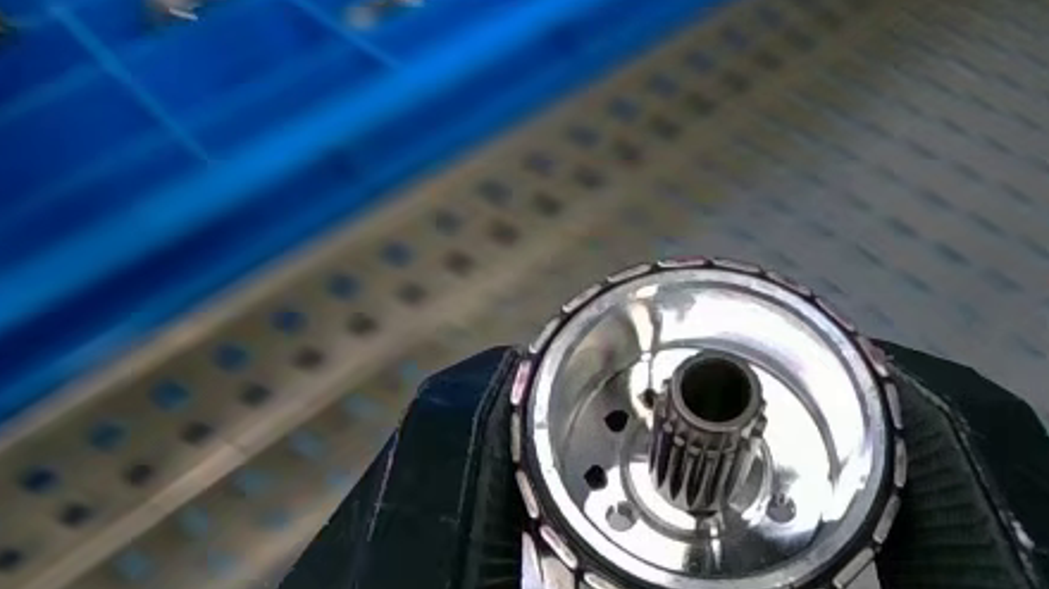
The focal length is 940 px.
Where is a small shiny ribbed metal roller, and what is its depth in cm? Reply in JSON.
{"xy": [709, 447], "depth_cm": 7.7}
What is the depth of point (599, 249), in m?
0.249
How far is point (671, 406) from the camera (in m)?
0.078
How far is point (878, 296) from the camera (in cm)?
22.6
